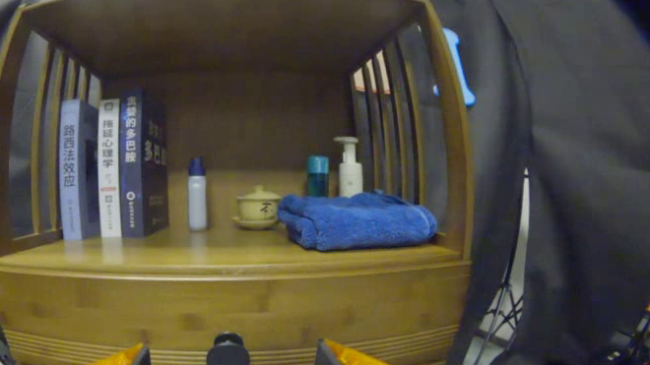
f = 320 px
1. Work out how far the round dark knob is from the camera's viewpoint. In m, please.
0.214
2. Point to a small lidded cup.
(257, 208)
3. What's the distance to the pump bottle from the camera position (m)?
0.604
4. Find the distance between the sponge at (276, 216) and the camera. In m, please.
can't see any sponge
5. Locate a white bottle with one point.
(197, 196)
6. Work out how far point (256, 135) is from point (55, 138). In m, please.
0.381
7. Which lies at the greater depth: point (61, 202) or point (354, 331)?
point (61, 202)
